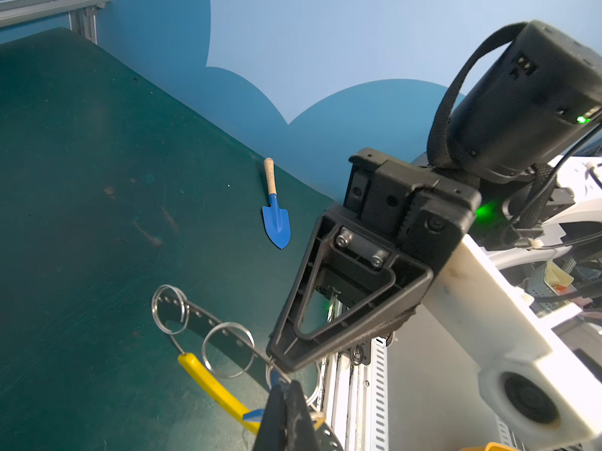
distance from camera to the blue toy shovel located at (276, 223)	53.7 centimetres
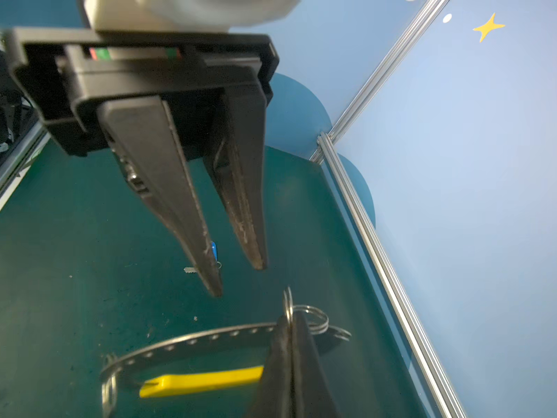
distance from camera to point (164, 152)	9.8 centimetres
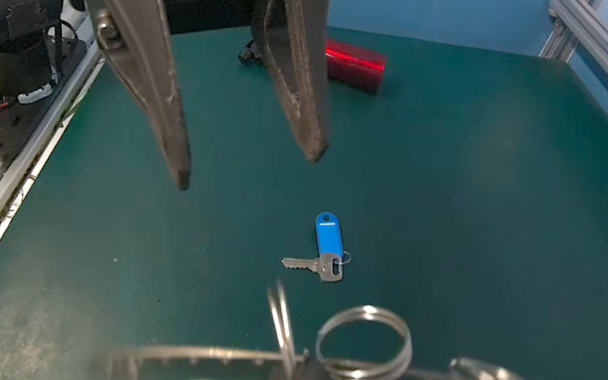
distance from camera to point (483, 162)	55.5 centimetres
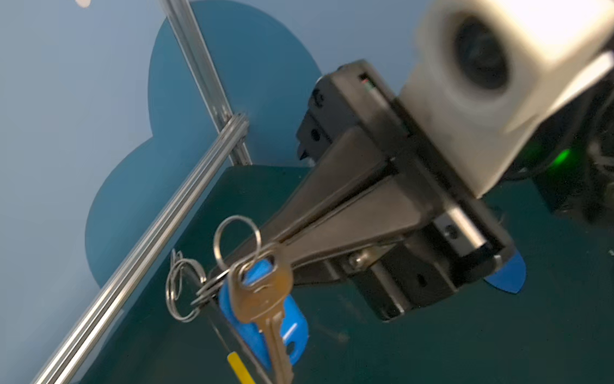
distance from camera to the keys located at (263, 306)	11.0 centimetres
